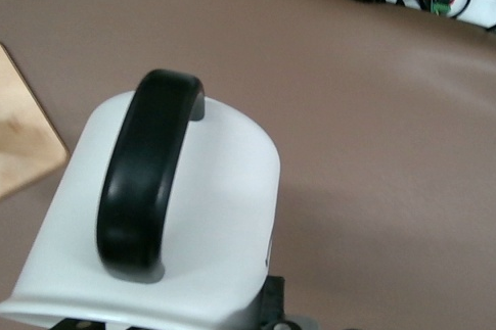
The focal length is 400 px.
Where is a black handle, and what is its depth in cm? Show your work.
Location: (169, 98)
Opposite edges: (120, 278), (173, 72)
Span in pixels = sqrt((173 - 120)^2 + (278 - 72)^2) = 213 px
Real span: about 5.8 cm
Distance = focal length * real span / span in pixels = 400 * 5.8 / 213 = 10.9 cm
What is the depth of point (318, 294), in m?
0.486
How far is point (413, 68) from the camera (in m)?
0.540
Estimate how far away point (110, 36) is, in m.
0.460
